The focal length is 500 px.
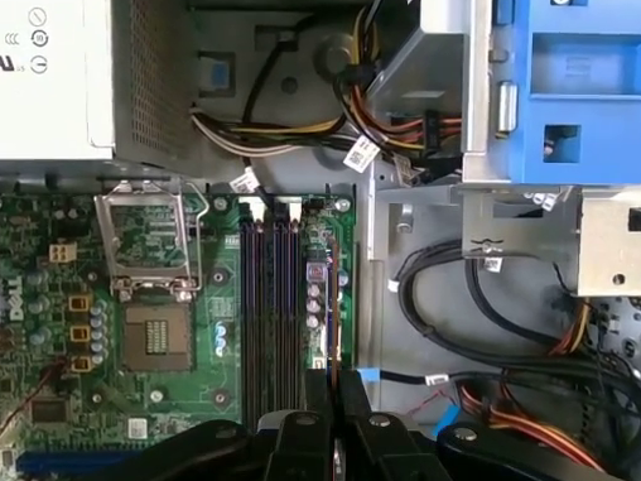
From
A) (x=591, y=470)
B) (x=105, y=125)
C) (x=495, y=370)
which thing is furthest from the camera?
(x=495, y=370)

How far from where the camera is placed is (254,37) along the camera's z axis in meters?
0.295

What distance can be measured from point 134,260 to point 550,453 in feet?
0.819

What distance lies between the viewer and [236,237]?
11.61 inches

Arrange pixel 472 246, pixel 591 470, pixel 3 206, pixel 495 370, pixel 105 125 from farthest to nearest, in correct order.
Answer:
pixel 495 370 > pixel 3 206 > pixel 472 246 > pixel 105 125 > pixel 591 470

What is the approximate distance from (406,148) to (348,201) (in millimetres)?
47

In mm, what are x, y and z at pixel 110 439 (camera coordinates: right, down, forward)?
(-130, 124, 300)

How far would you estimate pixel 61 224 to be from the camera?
11.25 inches

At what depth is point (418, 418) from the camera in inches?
12.77

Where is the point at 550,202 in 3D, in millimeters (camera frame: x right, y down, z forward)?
(86, -14, 190)

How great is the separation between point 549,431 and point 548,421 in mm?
101

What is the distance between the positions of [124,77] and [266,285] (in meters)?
0.160

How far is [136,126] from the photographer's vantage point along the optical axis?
0.171 meters

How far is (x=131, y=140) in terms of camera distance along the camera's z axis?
0.164 metres

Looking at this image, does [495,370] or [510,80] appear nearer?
[510,80]

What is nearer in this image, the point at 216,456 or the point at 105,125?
the point at 216,456

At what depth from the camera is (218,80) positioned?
0.295 m

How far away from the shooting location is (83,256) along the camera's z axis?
0.289 meters

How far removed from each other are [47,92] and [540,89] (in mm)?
146

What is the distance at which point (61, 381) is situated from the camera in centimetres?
29.4

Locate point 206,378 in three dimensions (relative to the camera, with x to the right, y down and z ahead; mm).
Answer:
(-70, 84, 301)

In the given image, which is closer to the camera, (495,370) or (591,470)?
(591,470)

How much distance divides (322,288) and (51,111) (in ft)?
0.597
